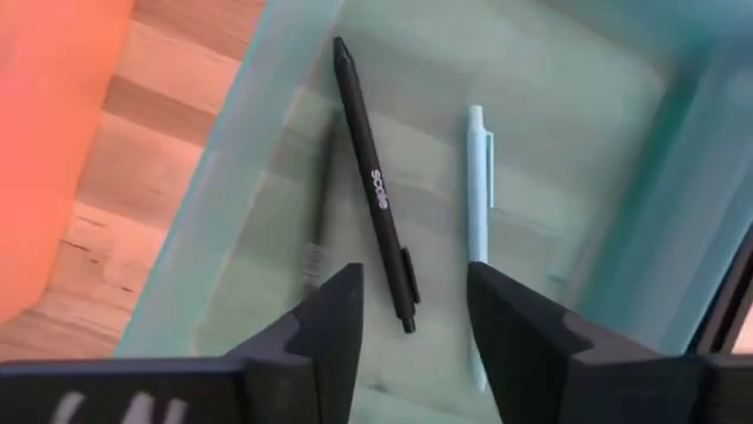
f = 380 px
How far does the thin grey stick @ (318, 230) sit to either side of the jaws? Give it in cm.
4.3 centimeters left
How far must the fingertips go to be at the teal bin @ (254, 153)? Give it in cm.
~11.5 centimeters
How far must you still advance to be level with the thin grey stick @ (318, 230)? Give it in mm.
~80 millimeters
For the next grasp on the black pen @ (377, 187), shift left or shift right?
left
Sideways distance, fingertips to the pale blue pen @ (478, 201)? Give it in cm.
3.7 centimeters right
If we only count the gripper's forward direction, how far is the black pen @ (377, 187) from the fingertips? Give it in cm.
~8.0 centimeters
